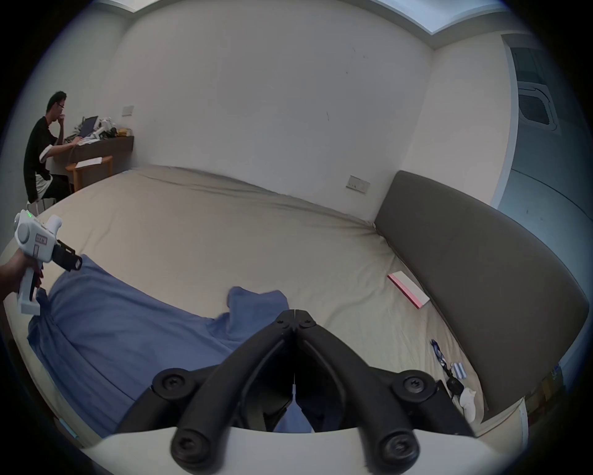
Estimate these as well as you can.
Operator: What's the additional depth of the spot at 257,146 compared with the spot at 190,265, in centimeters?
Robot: 67.6 cm
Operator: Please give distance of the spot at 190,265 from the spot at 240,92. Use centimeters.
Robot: 119.4 cm
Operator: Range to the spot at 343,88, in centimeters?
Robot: 90.6 cm
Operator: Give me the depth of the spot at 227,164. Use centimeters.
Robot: 115.9 cm
